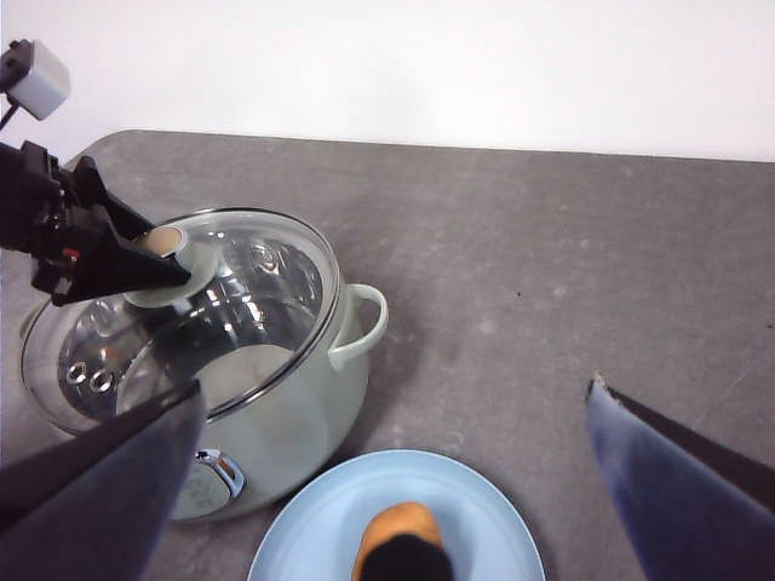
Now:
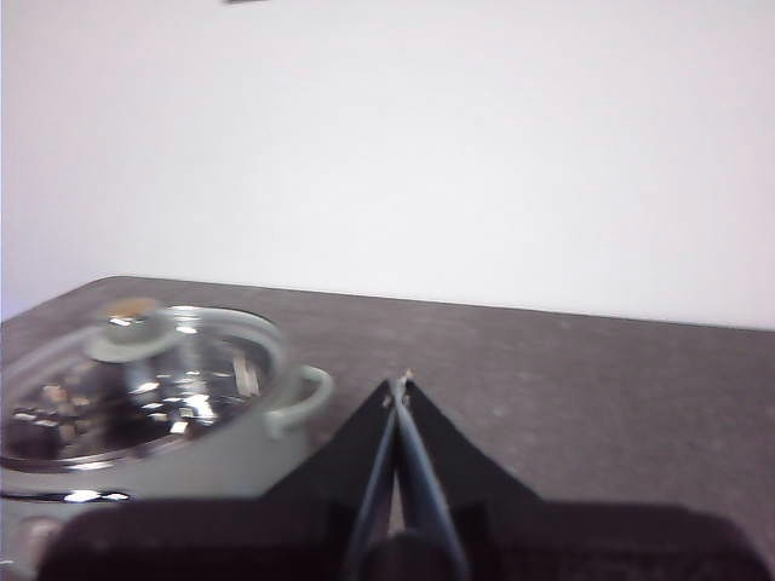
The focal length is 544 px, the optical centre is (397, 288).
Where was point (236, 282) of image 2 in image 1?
[253, 133]
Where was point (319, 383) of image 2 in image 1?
[377, 305]
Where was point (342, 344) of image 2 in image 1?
[381, 211]
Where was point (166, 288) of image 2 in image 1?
[179, 144]
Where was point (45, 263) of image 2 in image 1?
[42, 118]
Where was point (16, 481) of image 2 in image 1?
hidden
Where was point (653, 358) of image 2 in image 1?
[729, 215]
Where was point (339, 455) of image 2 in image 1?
on the gripper
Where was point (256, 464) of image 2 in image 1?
[323, 397]
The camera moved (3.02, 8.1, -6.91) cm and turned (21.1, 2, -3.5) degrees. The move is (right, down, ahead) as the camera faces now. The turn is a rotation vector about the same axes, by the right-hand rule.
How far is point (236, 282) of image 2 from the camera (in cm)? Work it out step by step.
In image 1: (253, 133)
Lens distortion: small
Corrected for the turn = (253, 133) rotated by (-21.1, -2, 3.5) degrees = (242, 328)
Disparity in y = 328 − 282 = 46 px
Pixels from centre = 328 − 288 = 40 px
Depth = (focal length × move down − pixels from centre × move ahead) / disparity = (544 × 8.1 − 40 × (-6.91)) / 46 = (4406.4 − (-276.4)) / 46 = 4682.8 / 46 = 101.8 cm
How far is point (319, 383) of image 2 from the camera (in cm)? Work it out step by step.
In image 1: (377, 305)
Lens distortion: small
Corrected for the turn = (377, 305) rotated by (-21.1, -2, 3.5) degrees = (348, 516)
Disparity in y = 516 − 383 = 133 px
Pixels from centre = 516 − 288 = 228 px
Depth = (focal length × move down − pixels from centre × move ahead) / disparity = (544 × 8.1 − 228 × (-6.91)) / 133 = (4406.4 − (-1575.48)) / 133 = 5981.88 / 133 = 45.0 cm
